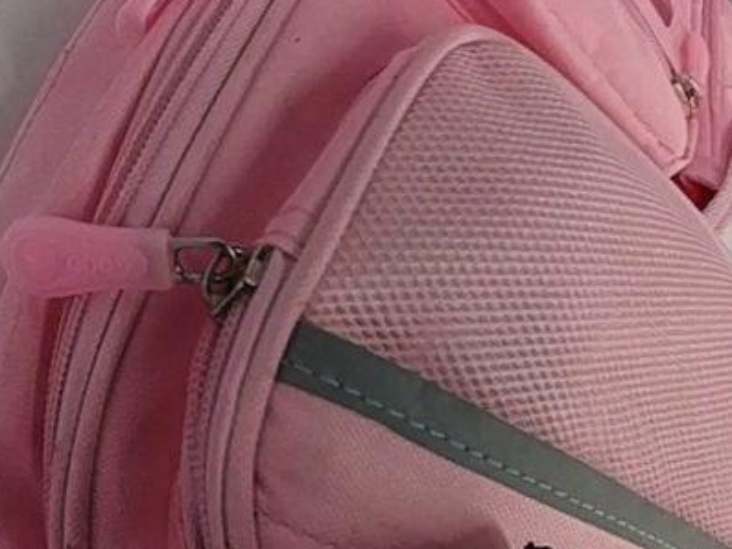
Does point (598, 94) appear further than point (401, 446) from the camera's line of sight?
Yes

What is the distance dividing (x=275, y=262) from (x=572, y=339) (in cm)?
5.2

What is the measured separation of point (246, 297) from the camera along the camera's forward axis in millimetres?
86

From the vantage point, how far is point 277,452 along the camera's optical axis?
3.07 inches

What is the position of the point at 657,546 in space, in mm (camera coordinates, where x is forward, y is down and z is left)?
(108, 55, -58)

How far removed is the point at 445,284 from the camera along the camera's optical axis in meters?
0.094

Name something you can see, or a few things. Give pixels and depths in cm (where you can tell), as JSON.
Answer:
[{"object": "bag", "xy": [423, 194], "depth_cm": 9.7}, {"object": "grey reflective strip", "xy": [515, 461], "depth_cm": 9.2}, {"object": "mesh pocket", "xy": [552, 268]}]

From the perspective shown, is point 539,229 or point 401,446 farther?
point 539,229

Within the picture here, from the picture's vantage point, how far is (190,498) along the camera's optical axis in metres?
0.078

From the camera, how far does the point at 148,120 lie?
0.343 feet

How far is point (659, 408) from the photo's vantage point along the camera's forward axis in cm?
11.6

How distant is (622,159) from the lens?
0.125 meters

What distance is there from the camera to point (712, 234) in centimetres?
14.9

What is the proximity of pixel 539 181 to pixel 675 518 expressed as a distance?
7.6 cm

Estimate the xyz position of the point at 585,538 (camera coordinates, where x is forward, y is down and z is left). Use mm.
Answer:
(97, 46, -37)

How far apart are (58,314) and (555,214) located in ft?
0.288

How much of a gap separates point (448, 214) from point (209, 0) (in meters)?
0.065

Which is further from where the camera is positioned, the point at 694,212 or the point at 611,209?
the point at 694,212
